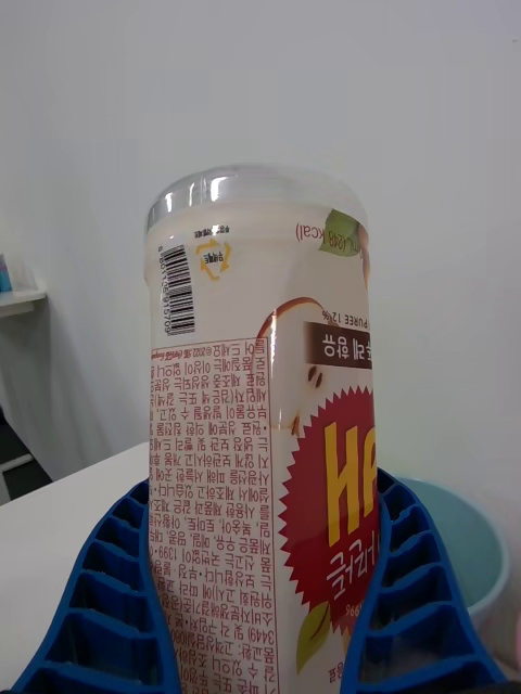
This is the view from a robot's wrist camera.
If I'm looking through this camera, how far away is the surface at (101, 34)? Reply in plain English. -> The surface at (101, 34) is at a depth of 30.3 in.
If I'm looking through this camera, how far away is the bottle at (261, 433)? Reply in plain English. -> The bottle at (261, 433) is at a depth of 3.7 in.
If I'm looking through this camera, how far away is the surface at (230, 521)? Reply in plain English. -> The surface at (230, 521) is at a depth of 3.7 in.
